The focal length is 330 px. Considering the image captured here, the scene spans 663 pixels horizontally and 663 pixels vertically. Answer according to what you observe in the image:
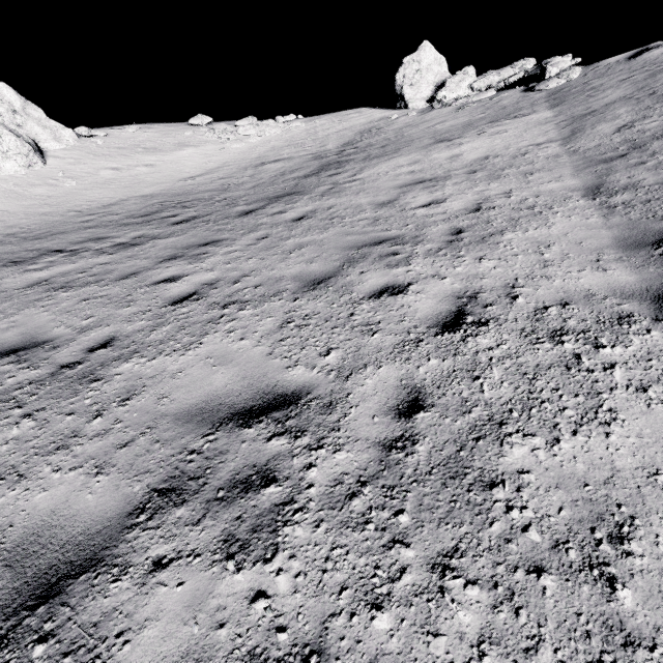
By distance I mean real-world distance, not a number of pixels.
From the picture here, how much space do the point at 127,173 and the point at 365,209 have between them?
1530 cm

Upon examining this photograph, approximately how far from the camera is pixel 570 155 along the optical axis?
329 inches

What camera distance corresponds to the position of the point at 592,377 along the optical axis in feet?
9.29

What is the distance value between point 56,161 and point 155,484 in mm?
21885

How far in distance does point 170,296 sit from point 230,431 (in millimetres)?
3439

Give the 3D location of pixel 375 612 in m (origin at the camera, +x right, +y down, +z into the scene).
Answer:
(0.23, 1.48, 1.74)

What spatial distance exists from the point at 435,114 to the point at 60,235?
55.8 feet

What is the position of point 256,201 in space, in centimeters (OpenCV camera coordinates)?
(-242, -420, 1070)

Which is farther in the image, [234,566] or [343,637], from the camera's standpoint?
[234,566]

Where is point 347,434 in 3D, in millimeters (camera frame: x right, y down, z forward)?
(132, 845, 2717)

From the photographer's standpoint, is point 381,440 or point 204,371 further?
point 204,371

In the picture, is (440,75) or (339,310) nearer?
(339,310)

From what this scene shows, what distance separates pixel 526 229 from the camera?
18.0 ft

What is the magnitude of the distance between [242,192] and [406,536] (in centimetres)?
1295

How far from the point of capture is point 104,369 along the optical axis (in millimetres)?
3965

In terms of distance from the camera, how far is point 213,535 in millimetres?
2180

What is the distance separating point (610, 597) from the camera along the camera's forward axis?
1.68m

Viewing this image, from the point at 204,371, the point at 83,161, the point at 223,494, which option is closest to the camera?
the point at 223,494

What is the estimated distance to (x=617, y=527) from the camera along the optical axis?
1.93 m

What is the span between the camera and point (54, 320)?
5297mm

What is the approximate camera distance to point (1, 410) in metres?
3.55

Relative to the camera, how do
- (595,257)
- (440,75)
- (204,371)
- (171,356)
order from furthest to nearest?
1. (440,75)
2. (595,257)
3. (171,356)
4. (204,371)

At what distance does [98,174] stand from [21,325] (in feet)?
50.8
